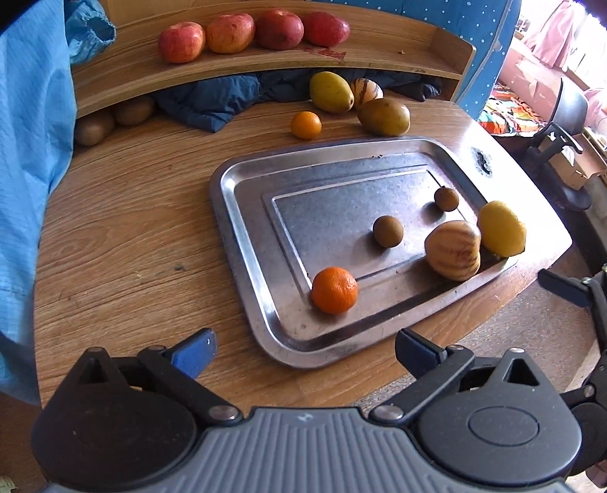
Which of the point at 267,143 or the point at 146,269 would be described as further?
the point at 267,143

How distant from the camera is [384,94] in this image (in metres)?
0.402

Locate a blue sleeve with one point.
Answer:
(30, 132)

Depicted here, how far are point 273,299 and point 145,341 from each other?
0.337 ft

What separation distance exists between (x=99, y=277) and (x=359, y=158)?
29.0 centimetres

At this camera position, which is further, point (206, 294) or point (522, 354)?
point (206, 294)

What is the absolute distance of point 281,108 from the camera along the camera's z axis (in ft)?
1.107

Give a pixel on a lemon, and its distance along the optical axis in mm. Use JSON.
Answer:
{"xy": [501, 228], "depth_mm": 229}

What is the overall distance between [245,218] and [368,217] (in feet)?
0.372

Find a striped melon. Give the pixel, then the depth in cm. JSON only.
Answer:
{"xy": [453, 250], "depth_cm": 20.5}

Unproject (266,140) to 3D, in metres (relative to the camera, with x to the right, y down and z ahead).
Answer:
(-0.044, -0.139, 0.299)

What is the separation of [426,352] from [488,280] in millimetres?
178

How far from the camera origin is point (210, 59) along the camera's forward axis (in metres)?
0.275

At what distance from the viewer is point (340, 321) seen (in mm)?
208

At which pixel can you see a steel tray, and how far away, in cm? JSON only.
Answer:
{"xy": [247, 212], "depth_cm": 24.3}

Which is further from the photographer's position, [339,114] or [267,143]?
[339,114]

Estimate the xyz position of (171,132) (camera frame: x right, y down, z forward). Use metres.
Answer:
(-0.164, -0.159, 0.291)

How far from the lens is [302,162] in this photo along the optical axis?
27.7 cm

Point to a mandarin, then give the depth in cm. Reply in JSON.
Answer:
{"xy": [334, 290], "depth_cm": 19.0}

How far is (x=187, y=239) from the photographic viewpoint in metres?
0.224

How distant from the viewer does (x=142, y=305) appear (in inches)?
7.46

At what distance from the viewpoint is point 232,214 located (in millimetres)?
229
